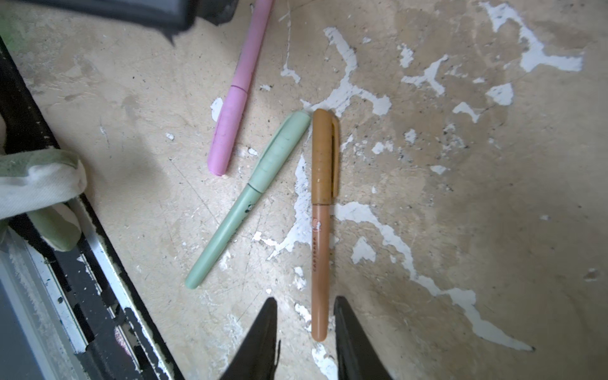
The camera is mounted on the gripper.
1. Which lies at the greater depth: the point at column 372, row 359 or the brown pen at column 320, row 236?
The brown pen at column 320, row 236.
2. Tell me the distance from the camera to the point at column 301, row 341. In inches, please.
5.6in.
3. How far away from the viewer does the point at column 364, row 84 sit, in inches?
5.8in.
4. how far away is the pink pen at column 235, row 102 from the camera in this shot
In inches, please.
5.8in.
5. How far away does the point at column 324, row 111 sit from the point where this was shot, in inches?
5.4in.
6. Distance between the capped pale green pen at column 236, row 214 and the pink pen at column 235, row 102 please
In inches, please.
2.8in.
7. What distance is the capped pale green pen at column 236, row 214 from the camera at, in inches?
5.6in.
8. At what distance from the camera does the point at column 387, row 80 appear, in inches?
5.7in.
